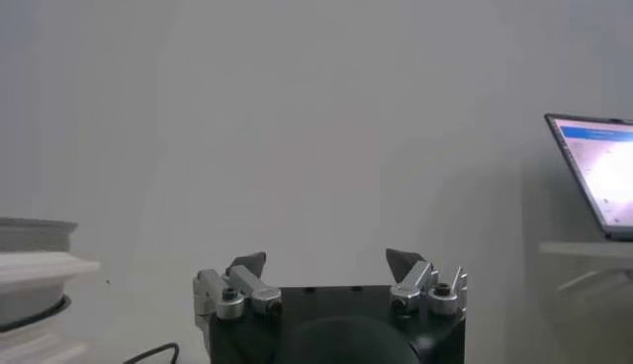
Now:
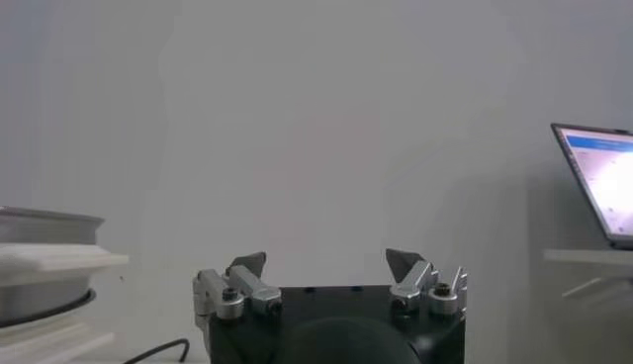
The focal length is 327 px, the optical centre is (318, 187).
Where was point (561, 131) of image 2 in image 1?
[555, 121]
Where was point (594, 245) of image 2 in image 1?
[590, 238]
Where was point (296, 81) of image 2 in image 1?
[284, 77]
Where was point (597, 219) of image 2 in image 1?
[592, 210]
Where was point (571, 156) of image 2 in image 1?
[565, 147]
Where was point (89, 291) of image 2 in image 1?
[63, 298]
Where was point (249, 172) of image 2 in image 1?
[238, 171]
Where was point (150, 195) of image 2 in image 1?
[137, 197]
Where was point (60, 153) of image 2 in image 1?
[42, 156]
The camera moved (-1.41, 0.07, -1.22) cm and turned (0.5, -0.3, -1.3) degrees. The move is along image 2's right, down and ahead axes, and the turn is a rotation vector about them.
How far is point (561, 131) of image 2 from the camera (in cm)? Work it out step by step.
In image 1: (555, 121)
Lens distortion: small
Corrected for the turn = (555, 121) rotated by (-0.5, 0.3, 1.3) degrees = (559, 129)
Disparity in x = 559 - 561 = -2 px, too small to triangulate
Estimated depth ~ 67.0 cm
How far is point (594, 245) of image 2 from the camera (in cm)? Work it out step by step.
In image 1: (590, 238)
Lens distortion: small
Corrected for the turn = (590, 238) rotated by (-0.5, 0.3, 1.3) degrees = (592, 247)
Disparity in x = 592 - 594 = -2 px, too small to triangulate
Estimated depth ~ 70.7 cm
